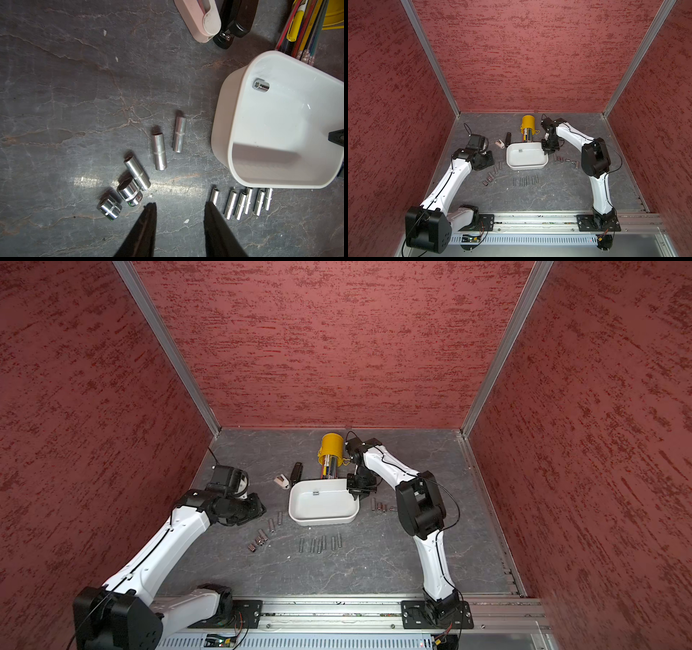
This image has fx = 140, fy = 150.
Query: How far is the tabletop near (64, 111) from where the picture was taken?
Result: 7.0 inches
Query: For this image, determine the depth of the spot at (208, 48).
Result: 8.4 inches
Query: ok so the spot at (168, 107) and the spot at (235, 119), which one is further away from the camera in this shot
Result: The spot at (168, 107)
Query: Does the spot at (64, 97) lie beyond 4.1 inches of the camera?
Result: Yep
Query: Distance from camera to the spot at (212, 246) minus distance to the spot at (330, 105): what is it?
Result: -6.9 inches
